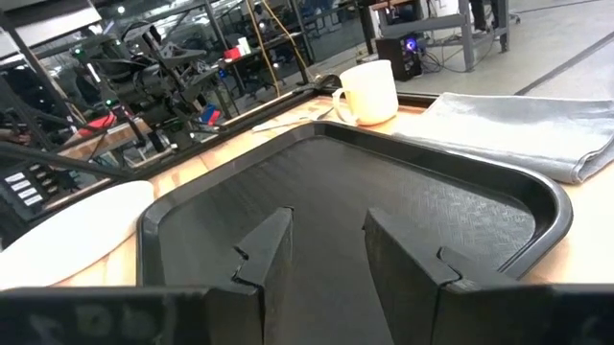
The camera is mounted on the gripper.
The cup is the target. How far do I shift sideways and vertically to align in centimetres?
right 9.0 centimetres, then up 1.5 centimetres
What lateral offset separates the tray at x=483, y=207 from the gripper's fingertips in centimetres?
right 15.1 centimetres
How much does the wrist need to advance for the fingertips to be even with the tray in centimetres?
approx. 15.9 centimetres
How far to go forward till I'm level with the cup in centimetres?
approx. 43.2 centimetres
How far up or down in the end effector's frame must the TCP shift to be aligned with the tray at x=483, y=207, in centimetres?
down 7.5 centimetres
